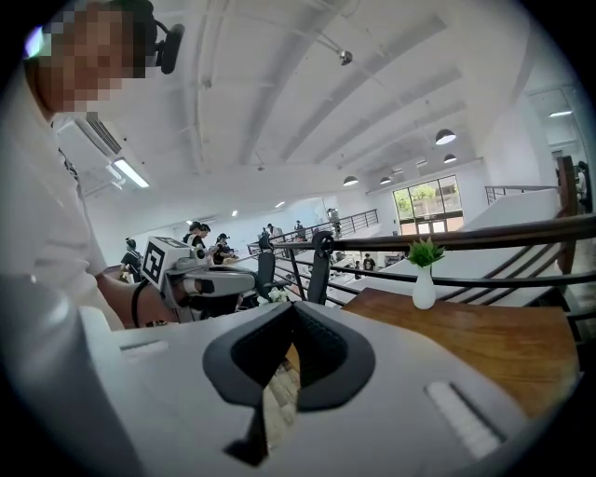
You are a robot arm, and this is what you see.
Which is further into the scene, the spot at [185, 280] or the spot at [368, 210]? When the spot at [185, 280] and the spot at [368, 210] are compared by camera distance, the farther is the spot at [368, 210].
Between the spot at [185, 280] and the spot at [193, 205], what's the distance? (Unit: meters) The straight-line distance between the spot at [185, 280] and the spot at [193, 205] is 4.8 m.
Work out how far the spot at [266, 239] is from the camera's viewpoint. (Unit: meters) The scene depth at the spot at [266, 239] is 1.6 m.
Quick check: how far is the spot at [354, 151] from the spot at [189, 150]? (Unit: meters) The segment joining the spot at [354, 151] and the spot at [189, 150] has a length of 5.4 m.
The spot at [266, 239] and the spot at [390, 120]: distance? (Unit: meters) The actual distance between the spot at [266, 239] and the spot at [390, 120] is close to 4.9 m.
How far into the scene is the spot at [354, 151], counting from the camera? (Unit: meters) The spot at [354, 151] is at a depth of 4.8 m.
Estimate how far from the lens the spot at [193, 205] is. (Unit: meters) The distance from the camera to the spot at [193, 205] is 3.8 m.
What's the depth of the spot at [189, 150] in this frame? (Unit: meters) The scene depth at the spot at [189, 150] is 2.6 m.
